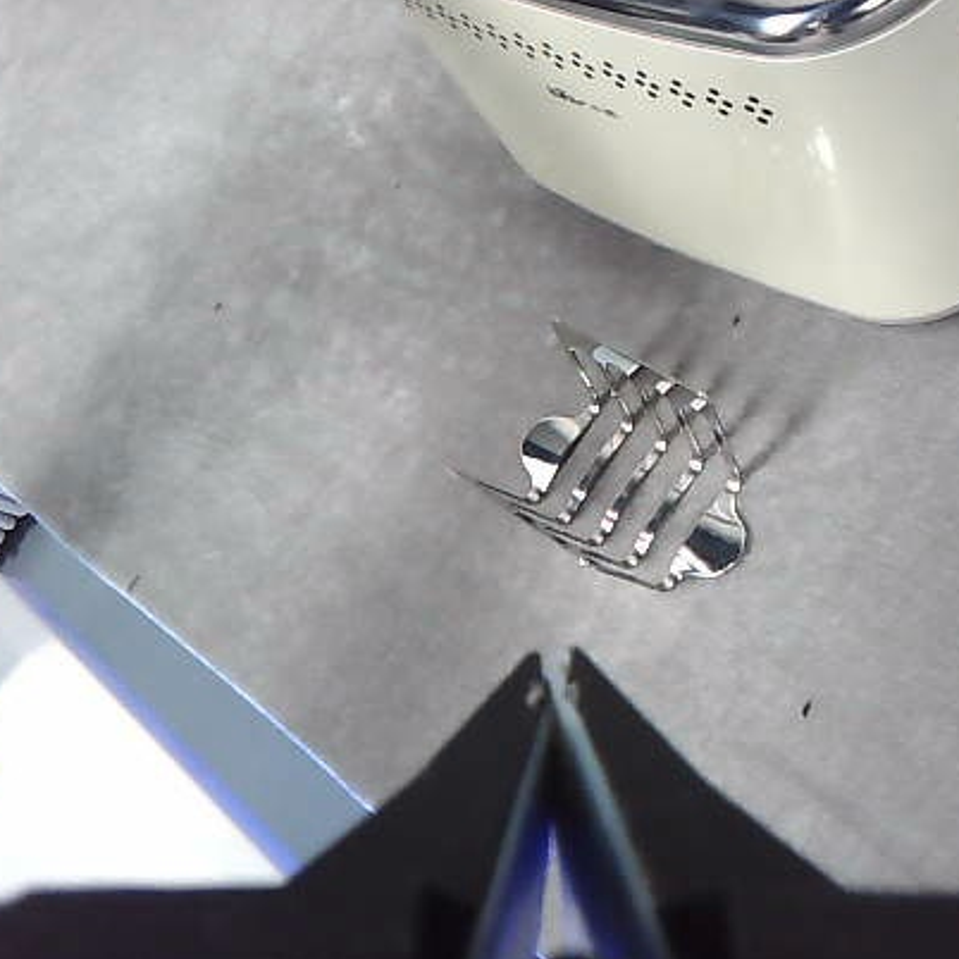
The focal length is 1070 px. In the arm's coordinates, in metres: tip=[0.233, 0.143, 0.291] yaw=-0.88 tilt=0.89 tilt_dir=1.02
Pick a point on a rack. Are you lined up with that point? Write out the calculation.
Rack: pixel (626, 485)
Going straight down, the gripper lands at: (867, 911)
Error right in the image ≈ -0.077 m
Error up in the image ≈ 0.165 m
Image right, in the arm's axes = (cos(yaw), sin(yaw)) = (cos(-0.88), sin(-0.88)) = (0.637, -0.771)
Image up, in the arm's axes = (-sin(yaw), cos(yaw)) = (0.771, 0.637)
Move = error right · image right + error up · image up = -0.077 · (0.637, -0.771) + 0.165 · (0.771, 0.637) = (0.078, 0.164) m
Target = tip + move = (0.233, 0.143) + (0.078, 0.164) = (0.311, 0.307) m
Length of the move = √(0.078² + 0.164²) = 0.182 m
Lined up (within 0.02 m)? 0.182 ≥ 0.02, so no
